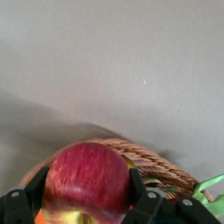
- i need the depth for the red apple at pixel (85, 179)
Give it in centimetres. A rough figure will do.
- 12 centimetres from the camera.
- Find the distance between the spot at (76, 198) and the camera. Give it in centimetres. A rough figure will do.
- I'd say 11 centimetres.
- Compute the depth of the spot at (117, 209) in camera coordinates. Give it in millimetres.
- Somewhere near 120 millimetres.
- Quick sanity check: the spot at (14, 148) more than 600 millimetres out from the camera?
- No
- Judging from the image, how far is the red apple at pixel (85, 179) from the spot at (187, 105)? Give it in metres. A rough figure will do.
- They're about 0.26 metres apart.
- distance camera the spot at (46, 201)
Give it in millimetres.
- The camera is 120 millimetres from the spot at (46, 201).
